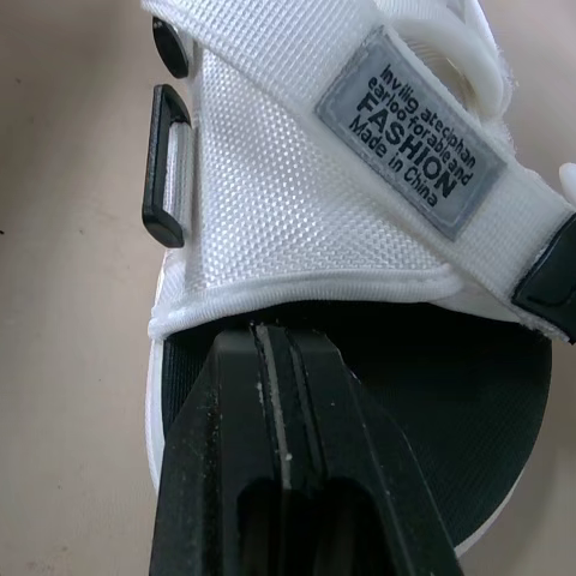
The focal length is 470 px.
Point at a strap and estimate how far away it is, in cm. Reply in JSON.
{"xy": [328, 59], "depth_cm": 8.0}
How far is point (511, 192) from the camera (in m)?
0.09
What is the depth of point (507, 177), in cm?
9.1
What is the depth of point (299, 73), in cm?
8.0
